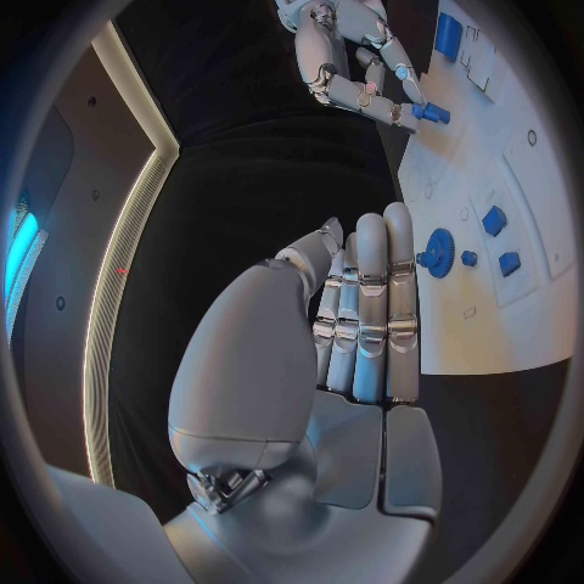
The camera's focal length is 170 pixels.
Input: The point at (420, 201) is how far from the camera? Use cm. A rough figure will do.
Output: 25 cm.
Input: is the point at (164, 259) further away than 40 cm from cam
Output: Yes.
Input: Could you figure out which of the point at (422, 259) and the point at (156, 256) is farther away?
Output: The point at (156, 256).
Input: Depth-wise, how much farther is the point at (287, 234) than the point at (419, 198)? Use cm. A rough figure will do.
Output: 42 cm.
